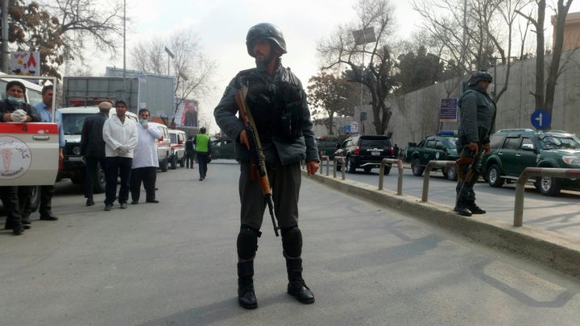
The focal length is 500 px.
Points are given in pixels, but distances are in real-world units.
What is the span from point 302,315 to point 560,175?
325cm

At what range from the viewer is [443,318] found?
10.8ft

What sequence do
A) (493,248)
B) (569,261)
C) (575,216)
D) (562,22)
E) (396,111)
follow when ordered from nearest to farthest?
1. (569,261)
2. (493,248)
3. (575,216)
4. (562,22)
5. (396,111)

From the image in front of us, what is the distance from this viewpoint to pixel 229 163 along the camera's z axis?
29906 millimetres

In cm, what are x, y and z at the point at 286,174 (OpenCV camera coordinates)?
(-3, 8, 366)

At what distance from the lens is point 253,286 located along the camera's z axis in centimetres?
363

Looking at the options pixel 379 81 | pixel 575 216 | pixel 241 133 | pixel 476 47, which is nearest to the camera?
pixel 241 133

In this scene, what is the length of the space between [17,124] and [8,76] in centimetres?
148

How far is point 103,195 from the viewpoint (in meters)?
11.0

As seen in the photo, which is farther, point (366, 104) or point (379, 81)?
point (366, 104)

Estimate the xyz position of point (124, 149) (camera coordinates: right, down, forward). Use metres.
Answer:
(-2.80, -0.23, 8.41)

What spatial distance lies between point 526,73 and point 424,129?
12.7 meters

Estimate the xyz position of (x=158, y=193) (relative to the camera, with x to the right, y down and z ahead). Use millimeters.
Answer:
(-3014, 700, 11367)

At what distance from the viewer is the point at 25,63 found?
45.3 ft

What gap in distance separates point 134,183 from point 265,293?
6226 mm

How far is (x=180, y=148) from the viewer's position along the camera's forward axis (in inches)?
1015

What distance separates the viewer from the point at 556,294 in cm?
383

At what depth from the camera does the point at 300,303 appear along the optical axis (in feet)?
11.7

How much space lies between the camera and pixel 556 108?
2533 cm

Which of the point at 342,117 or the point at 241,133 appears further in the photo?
the point at 342,117

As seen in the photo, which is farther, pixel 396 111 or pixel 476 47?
pixel 396 111

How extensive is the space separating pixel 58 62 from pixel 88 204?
16923 mm

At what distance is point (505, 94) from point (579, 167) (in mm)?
19785
